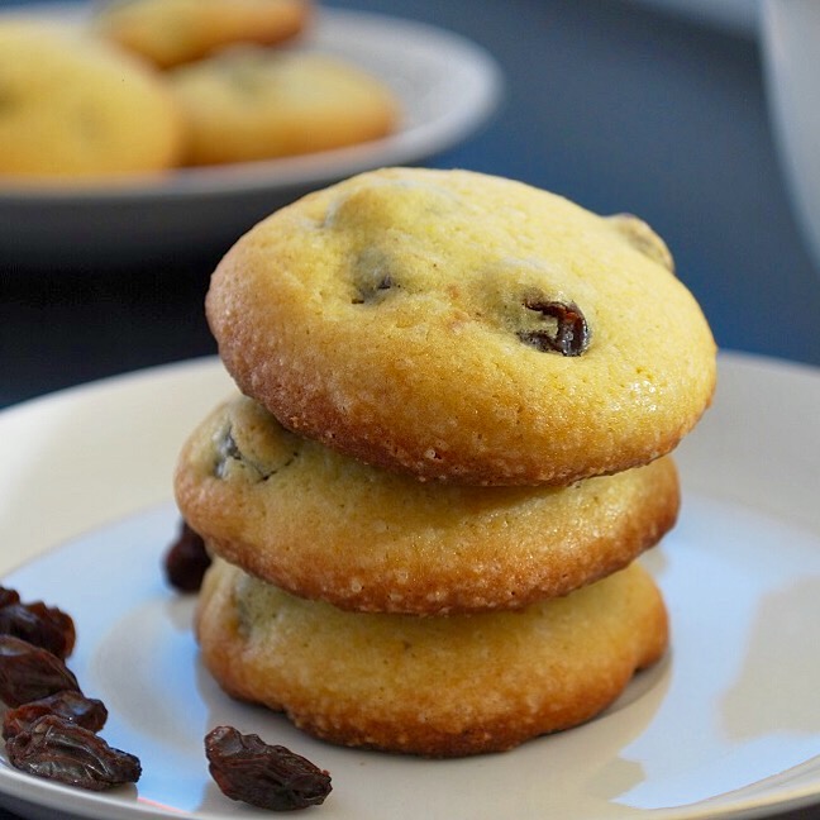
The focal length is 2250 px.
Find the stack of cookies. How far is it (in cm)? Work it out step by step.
Position in the image: (439, 462)
Opposite edges: (378, 745), (500, 179)
Size in the image = √((500 - 378)² + (745 - 179)²) = 579 px
Physical size ≈ 6.7 cm
Distance = focal length × physical size / size in the image = 2250 × 6.7 / 579 = 26.0 cm
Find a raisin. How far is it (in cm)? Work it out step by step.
Position in the image: (71, 756)
Opposite edges: (10, 739), (141, 773)
Size in the image = √((141 - 10)² + (773 - 739)²) = 135 px
Physical size ≈ 1.5 cm
Distance = focal length × physical size / size in the image = 2250 × 1.5 / 135 = 25.0 cm
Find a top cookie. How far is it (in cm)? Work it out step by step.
Position in the image: (465, 328)
Opposite edges: (210, 290), (711, 370)
Size in the image = √((711 - 210)² + (370 - 290)²) = 507 px
Physical size ≈ 5.7 cm
Distance = focal length × physical size / size in the image = 2250 × 5.7 / 507 = 25.3 cm
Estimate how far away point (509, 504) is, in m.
0.26
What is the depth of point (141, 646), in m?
0.28
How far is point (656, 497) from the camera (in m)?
0.27
